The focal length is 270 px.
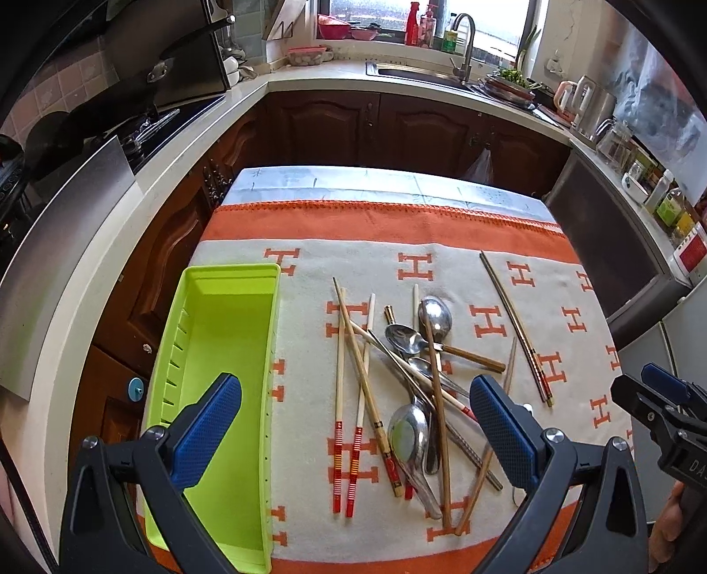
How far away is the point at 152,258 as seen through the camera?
33.5cm

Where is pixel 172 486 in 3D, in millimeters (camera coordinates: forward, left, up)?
(45, 46, -47)

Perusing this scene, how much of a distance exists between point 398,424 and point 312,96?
2.843 feet

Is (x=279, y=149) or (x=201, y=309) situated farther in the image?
(x=279, y=149)

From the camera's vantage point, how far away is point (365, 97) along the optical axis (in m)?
0.66

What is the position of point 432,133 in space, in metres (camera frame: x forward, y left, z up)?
(0.745, -0.265, 0.549)

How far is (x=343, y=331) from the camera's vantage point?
28.8 centimetres

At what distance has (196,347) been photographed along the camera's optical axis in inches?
10.36

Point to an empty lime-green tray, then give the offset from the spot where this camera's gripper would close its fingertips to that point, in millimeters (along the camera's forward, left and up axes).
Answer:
(221,353), offset (133, 140, -23)

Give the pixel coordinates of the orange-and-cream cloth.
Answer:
[486,283]

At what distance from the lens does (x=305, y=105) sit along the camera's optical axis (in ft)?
2.23

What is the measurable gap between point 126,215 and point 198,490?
1.089 feet

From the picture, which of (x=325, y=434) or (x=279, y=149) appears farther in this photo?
(x=279, y=149)

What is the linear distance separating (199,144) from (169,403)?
16.53 inches

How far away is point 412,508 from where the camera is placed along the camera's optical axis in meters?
0.19

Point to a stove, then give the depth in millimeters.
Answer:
[146,133], 381 millimeters

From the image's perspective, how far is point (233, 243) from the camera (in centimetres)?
34.8

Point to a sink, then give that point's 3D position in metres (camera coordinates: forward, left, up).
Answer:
(420,75), at (0.807, -0.280, 0.921)

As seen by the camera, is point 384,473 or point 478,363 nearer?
point 384,473

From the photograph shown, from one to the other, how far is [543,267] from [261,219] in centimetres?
45.7

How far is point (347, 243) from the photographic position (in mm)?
358
